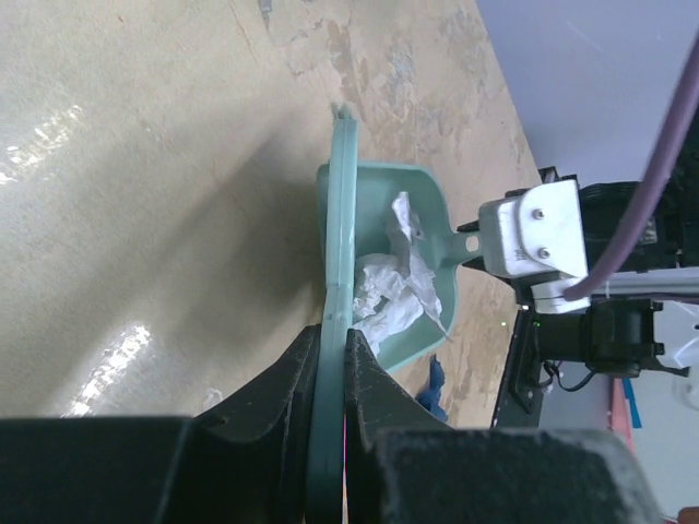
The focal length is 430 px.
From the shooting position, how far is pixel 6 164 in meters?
0.161

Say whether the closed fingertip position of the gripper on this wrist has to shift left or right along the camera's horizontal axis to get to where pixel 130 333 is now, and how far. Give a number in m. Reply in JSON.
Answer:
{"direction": "left", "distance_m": 0.095}

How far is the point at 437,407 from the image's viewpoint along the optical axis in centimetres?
37.6

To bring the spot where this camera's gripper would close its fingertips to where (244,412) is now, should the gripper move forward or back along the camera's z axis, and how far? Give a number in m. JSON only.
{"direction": "back", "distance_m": 0.072}

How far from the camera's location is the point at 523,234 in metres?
0.214

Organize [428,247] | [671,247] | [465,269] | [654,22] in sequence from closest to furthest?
[671,247] < [428,247] < [465,269] < [654,22]

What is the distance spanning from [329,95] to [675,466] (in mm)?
2642

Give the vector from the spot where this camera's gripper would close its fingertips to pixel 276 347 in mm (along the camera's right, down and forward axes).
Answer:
(-40, 25, 107)

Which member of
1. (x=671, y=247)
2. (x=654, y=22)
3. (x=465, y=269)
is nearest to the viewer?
(x=671, y=247)

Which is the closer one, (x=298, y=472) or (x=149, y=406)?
(x=298, y=472)

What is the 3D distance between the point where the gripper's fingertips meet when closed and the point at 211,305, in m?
0.102

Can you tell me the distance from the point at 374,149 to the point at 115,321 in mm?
227

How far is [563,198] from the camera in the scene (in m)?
0.217

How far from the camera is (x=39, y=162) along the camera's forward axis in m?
0.169

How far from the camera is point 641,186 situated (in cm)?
14.9

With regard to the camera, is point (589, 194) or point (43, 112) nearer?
point (43, 112)

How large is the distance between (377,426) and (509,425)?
50.0 cm

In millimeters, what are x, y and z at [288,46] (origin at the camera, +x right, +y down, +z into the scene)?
(-44, -143, 275)

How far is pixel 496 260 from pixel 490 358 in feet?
0.974

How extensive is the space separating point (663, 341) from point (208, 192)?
478mm

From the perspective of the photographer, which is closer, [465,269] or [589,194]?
[589,194]

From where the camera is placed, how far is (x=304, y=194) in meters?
0.279

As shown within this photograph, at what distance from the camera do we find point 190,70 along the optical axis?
0.221 meters

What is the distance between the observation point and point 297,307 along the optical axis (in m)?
0.270

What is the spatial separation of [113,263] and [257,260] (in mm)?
78

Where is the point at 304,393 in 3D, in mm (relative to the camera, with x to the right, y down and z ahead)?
(-12, 29, 95)

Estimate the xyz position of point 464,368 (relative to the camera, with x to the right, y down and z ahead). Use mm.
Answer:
(112, 106, 439)
